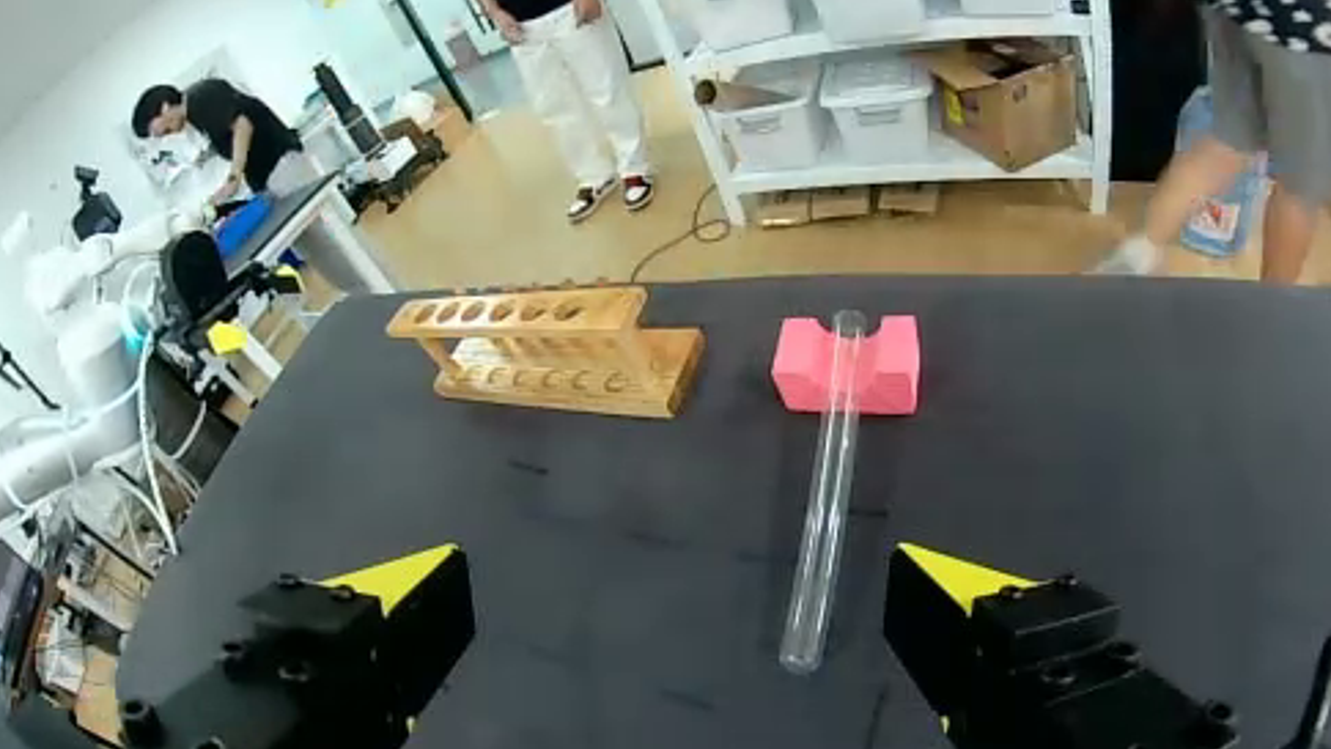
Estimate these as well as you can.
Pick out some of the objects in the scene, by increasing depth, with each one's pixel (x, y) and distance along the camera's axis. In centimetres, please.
- glass test tube: [805, 632]; 24.4 cm
- pink block: [885, 382]; 30.2 cm
- wooden test tube rack: [577, 349]; 42.3 cm
- cardboard box: [1014, 100]; 117.1 cm
- white plastic bin: [879, 105]; 136.7 cm
- white metal shelf: [948, 160]; 142.4 cm
- white plastic bin: [788, 135]; 156.6 cm
- cardboard box: [893, 198]; 159.4 cm
- cardboard box: [849, 201]; 167.0 cm
- cardboard box: [775, 209]; 178.6 cm

